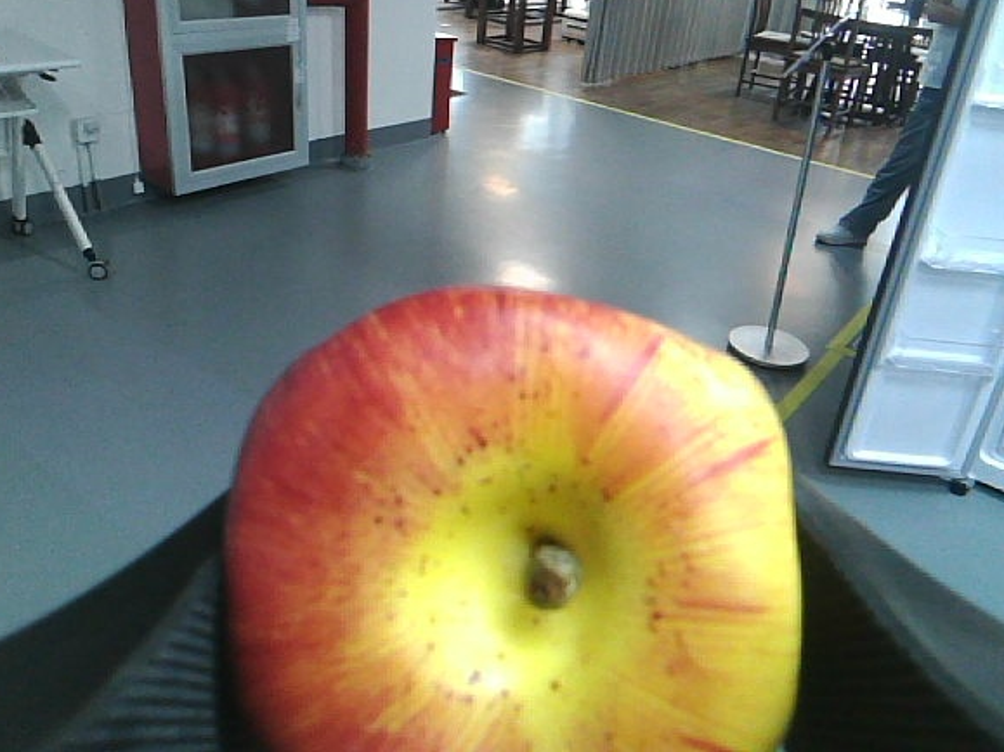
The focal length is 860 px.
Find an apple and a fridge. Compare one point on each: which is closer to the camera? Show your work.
Apple: pixel (512, 527), depth ≈ 9.5 cm
Fridge: pixel (193, 37), depth ≈ 333.3 cm
Depths: 9.5 < 333.3
Closer: apple
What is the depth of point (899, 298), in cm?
208.0
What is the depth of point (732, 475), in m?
0.094
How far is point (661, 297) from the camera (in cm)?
334.3
